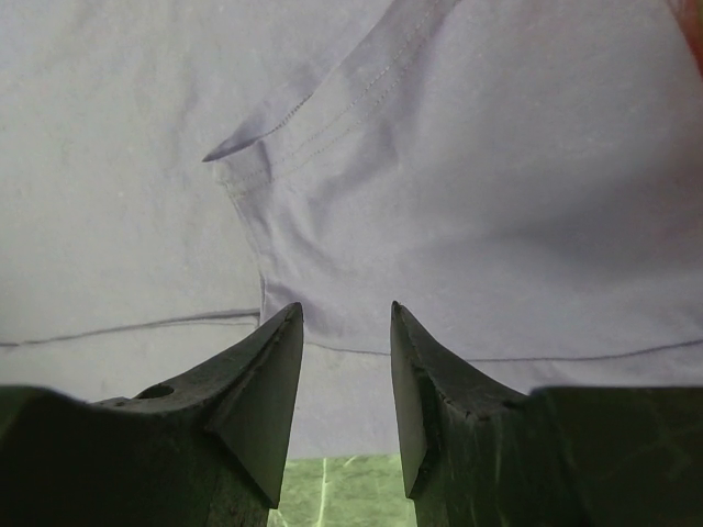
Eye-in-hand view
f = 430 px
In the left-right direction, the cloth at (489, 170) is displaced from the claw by 59mm right.
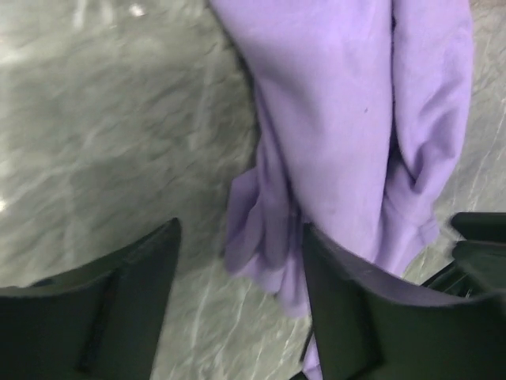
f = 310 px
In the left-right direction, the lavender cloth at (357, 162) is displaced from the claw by 58mm right.
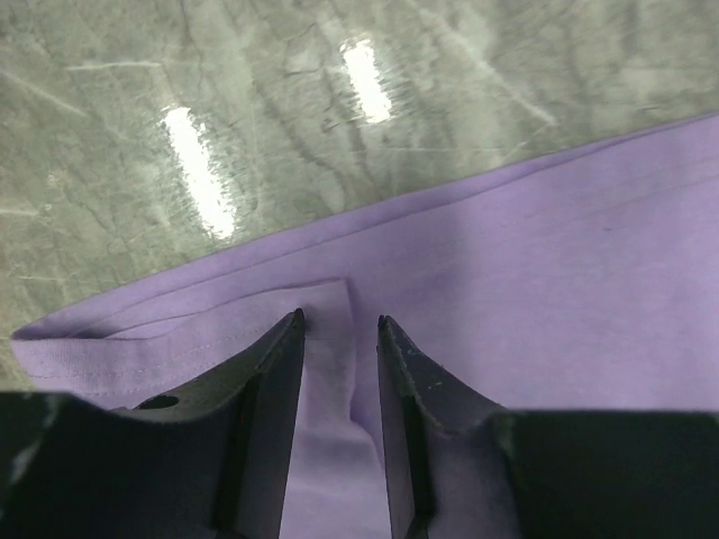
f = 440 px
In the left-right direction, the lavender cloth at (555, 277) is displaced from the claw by 75mm right.
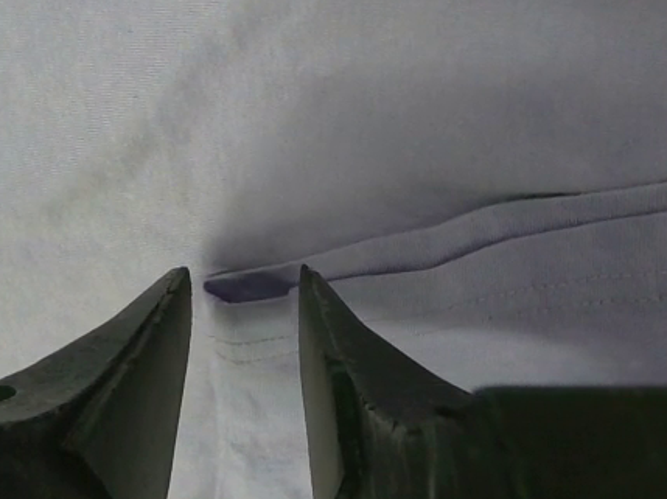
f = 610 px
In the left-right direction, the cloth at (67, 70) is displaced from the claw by 44mm left.
